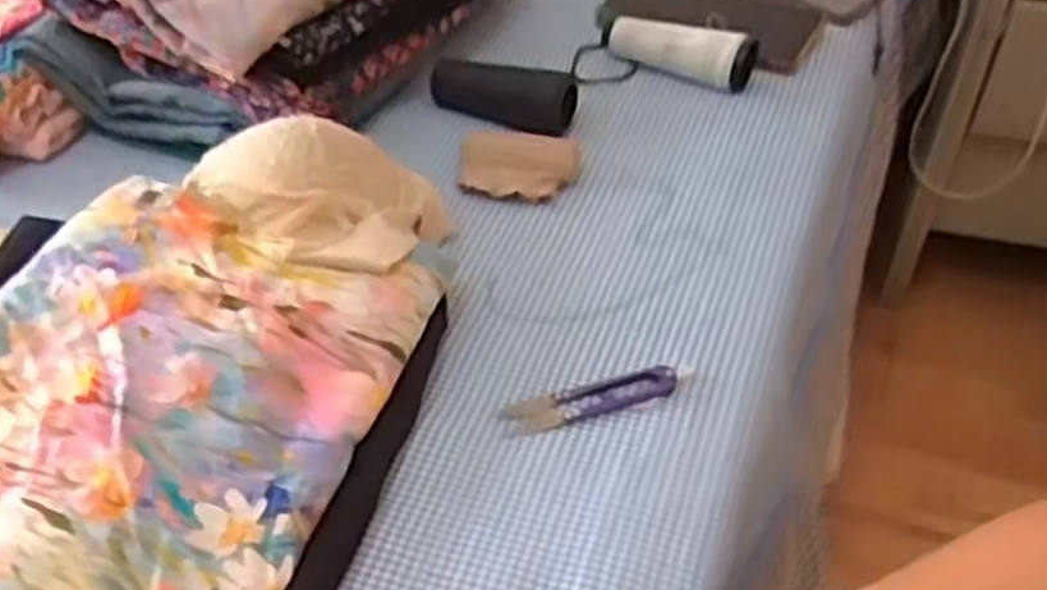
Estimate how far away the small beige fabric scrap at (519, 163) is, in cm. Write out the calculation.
Opposite edges: (458, 162), (580, 173)
True size: about 8.2 cm
Size in pixels = sqrt((580 - 458)^2 + (173 - 162)^2) = 122 px
Focal length: about 1030 px
Depth = focal length * true size / size in pixels = 1030 * 8.2 / 122 = 69.2 cm
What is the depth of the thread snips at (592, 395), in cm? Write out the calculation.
Opposite edges: (505, 424), (683, 377)
True size: about 10.1 cm
Size in pixels = sqrt((683 - 505)^2 + (424 - 377)^2) = 184 px
Depth = focal length * true size / size in pixels = 1030 * 10.1 / 184 = 56.5 cm
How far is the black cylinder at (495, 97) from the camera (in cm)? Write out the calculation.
Opposite edges: (430, 88), (577, 107)
True size: about 10.7 cm
Size in pixels = sqrt((577 - 430)^2 + (107 - 88)^2) = 148 px
Depth = focal length * true size / size in pixels = 1030 * 10.7 / 148 = 74.5 cm
